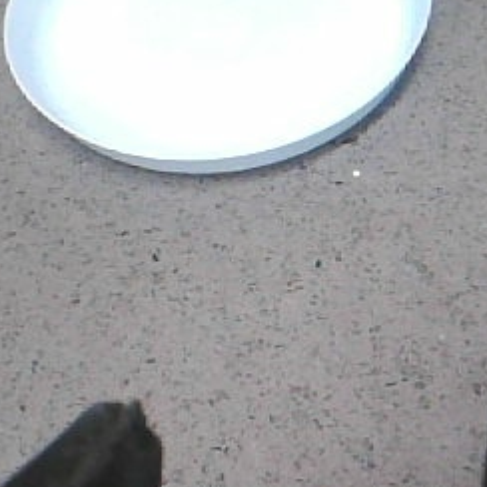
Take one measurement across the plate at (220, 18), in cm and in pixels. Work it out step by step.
Real span ≈ 18.0 cm
Opposite edges: (6, 19), (428, 19)
Span in the image = 428 − 6 = 422 px
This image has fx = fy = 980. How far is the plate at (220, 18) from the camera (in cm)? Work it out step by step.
Distance from the camera = focal length × real span ÷ span in the image = 980 × 18.0 ÷ 422 = 41.8 cm
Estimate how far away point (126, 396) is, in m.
0.34
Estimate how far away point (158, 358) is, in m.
0.34
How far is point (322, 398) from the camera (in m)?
0.33
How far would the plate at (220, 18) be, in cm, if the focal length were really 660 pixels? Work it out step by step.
Distance from the camera = focal length × real span ÷ span in the image = 660 × 18.0 ÷ 422 = 28.2 cm
